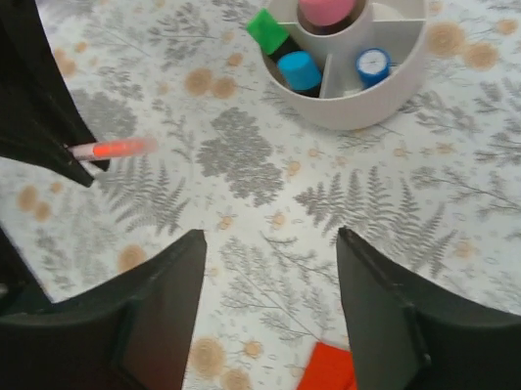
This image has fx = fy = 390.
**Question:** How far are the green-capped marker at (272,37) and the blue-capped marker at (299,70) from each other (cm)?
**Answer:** roughly 7.5cm

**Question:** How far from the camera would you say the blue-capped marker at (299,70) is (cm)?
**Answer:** roughly 29.3cm

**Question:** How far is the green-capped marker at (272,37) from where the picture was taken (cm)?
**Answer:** roughly 34.7cm

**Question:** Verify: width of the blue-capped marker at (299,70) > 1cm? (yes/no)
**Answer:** yes

